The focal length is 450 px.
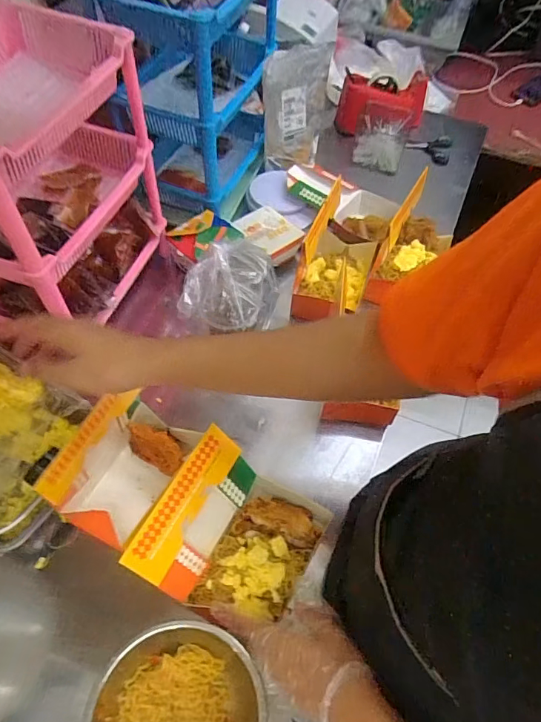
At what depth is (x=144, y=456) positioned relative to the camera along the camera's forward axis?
0.623m

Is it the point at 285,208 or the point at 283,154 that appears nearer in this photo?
the point at 285,208

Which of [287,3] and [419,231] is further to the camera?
[287,3]

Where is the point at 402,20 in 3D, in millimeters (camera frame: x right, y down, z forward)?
(354, -893, 1310)

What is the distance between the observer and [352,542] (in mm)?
490

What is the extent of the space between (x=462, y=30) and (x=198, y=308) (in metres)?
1.311

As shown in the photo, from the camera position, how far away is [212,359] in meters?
0.414

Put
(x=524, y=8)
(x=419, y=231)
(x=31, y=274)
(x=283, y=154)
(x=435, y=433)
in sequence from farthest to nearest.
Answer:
(x=524, y=8), (x=283, y=154), (x=419, y=231), (x=435, y=433), (x=31, y=274)

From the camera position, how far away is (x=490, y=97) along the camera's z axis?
1347 millimetres

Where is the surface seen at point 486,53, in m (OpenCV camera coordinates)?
(0.628, -0.879, 1.410)

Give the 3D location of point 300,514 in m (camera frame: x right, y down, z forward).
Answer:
(0.039, 0.199, 0.565)

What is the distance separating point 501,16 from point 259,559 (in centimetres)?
163.9

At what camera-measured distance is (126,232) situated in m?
0.791

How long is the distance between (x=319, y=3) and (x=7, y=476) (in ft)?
3.893

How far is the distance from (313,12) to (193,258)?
713 millimetres

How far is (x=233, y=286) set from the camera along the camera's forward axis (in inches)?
26.82

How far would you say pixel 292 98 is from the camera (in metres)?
0.934

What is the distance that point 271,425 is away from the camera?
0.688m

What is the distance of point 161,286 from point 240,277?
25.3cm

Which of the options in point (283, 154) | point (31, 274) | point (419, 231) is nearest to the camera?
point (31, 274)

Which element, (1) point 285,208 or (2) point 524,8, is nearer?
(1) point 285,208

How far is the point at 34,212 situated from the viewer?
658 millimetres

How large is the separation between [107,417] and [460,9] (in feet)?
5.032
